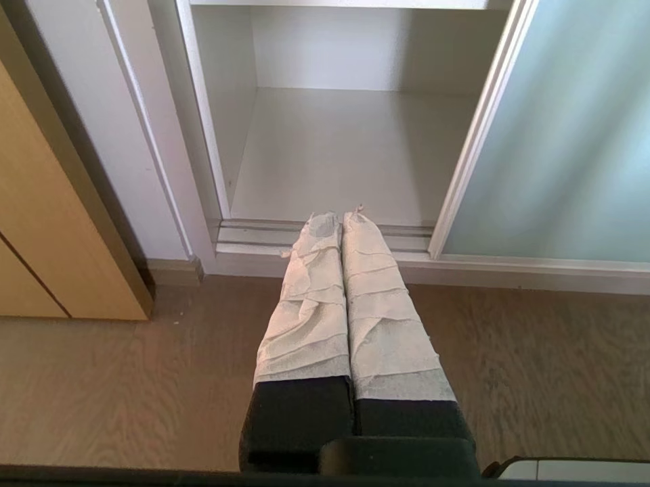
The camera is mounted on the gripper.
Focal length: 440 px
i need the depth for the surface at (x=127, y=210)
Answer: Roughly 0.692 m from the viewpoint.
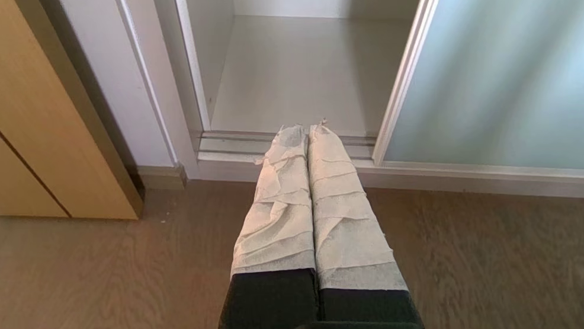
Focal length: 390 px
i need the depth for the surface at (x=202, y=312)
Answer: Roughly 0.711 m from the viewpoint.
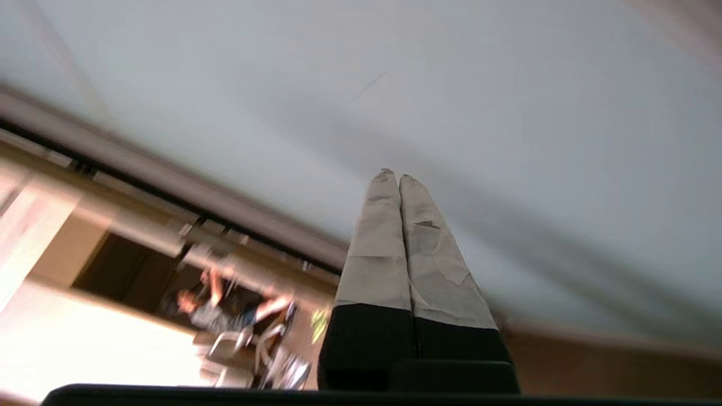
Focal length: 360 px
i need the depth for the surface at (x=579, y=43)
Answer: Roughly 0.214 m from the viewpoint.
